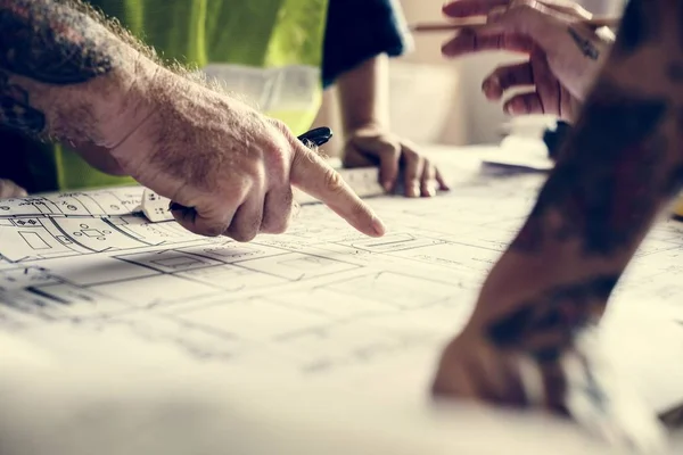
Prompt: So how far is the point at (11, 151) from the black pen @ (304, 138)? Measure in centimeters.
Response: 29.6 cm

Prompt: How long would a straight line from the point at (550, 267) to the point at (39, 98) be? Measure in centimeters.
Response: 35.2 cm

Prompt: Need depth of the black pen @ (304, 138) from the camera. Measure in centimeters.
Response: 73.5 cm

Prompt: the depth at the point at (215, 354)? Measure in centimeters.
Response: 49.9 cm

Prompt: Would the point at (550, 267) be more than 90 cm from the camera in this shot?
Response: No

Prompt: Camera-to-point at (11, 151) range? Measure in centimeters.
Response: 87.9 cm

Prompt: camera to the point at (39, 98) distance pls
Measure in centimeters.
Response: 64.9 cm

